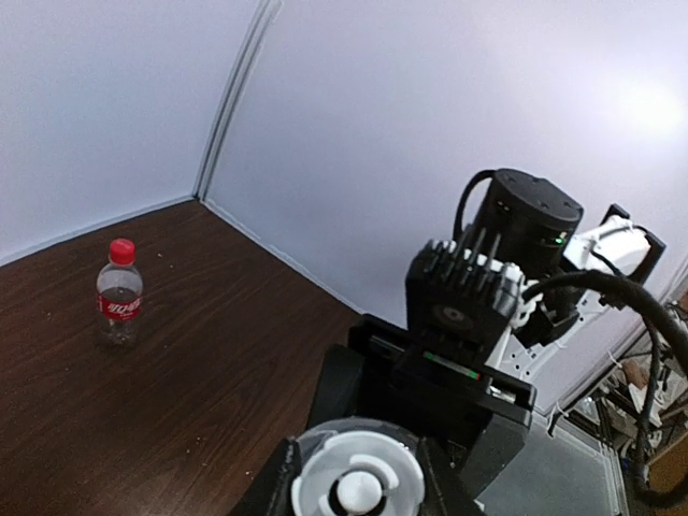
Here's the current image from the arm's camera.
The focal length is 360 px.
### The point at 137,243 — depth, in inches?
23.5 in

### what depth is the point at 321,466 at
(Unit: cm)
7.4 cm

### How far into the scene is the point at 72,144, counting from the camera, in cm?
44.8 cm

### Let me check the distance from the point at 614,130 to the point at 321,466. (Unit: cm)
69.7 cm

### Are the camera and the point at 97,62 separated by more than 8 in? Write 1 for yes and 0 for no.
1

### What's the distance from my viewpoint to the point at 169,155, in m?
0.684 m

